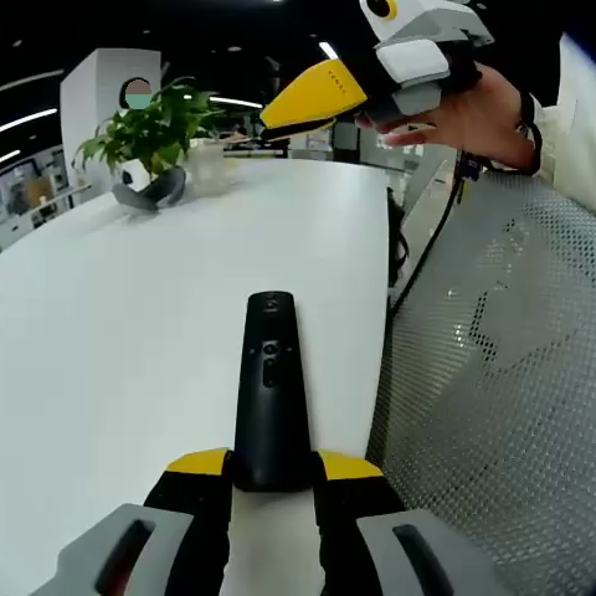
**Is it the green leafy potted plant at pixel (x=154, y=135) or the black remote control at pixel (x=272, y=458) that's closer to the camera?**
The black remote control

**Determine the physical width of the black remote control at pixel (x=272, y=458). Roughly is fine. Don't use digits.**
Three centimetres

